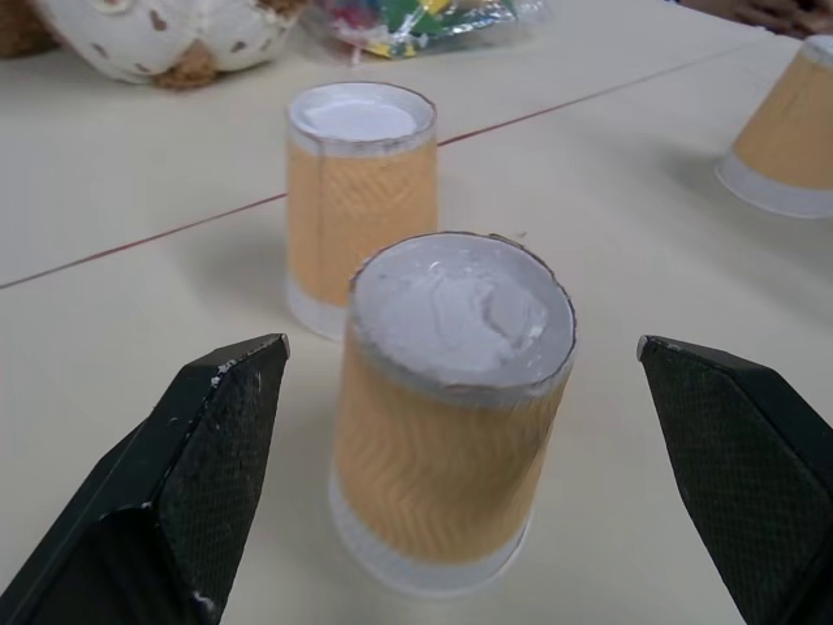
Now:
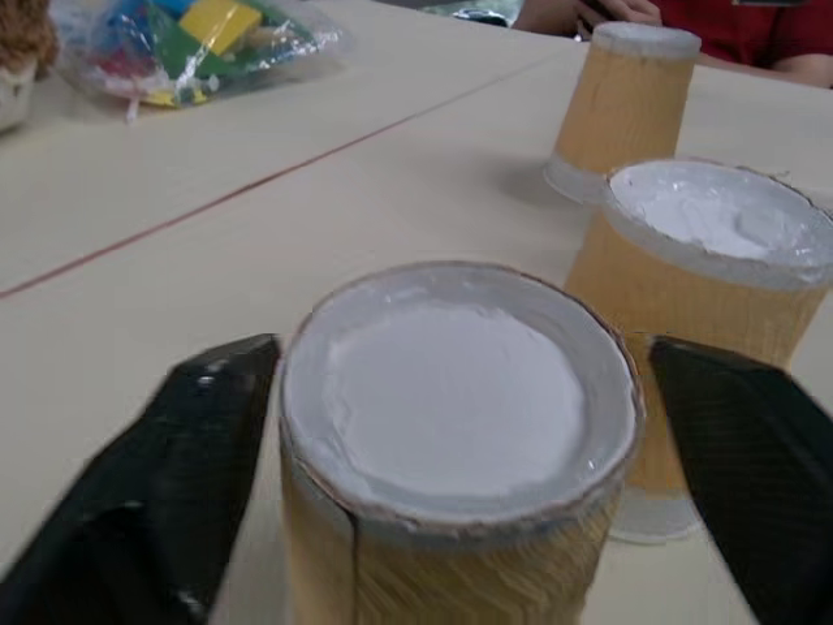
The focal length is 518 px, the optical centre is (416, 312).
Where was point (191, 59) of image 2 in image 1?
[409, 16]
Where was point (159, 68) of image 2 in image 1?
[382, 22]
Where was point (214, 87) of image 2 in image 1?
[423, 44]
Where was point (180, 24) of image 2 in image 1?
out of view
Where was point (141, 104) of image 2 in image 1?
[362, 52]
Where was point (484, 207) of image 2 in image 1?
[653, 191]
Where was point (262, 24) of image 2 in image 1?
out of view
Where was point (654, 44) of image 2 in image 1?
out of view
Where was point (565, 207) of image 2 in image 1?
[729, 204]
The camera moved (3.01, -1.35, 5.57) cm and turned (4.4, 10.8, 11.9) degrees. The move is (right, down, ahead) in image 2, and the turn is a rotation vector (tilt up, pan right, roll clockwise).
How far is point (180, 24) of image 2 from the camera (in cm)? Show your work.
Same point in image 1: out of view, so can't triangulate
Depth ≈ 36.6 cm
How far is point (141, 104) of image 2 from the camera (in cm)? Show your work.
Same point in image 1: (362, 52)
Lens distortion: small
Corrected for the turn = (362, 52) rotated by (-4.4, -10.8, -11.9) degrees = (214, 116)
Disparity in x = 214 - 141 = 73 px
Pixels from centre = 214 - 416 = -202 px
Depth = (focal length × move right - pixels from centre × move ahead) / disparity = (518 × 3.01 - (-202) × 5.57) / 73 = (1559.18 - (-1125.14)) / 73 = 2684.32 / 73 = 36.8 cm
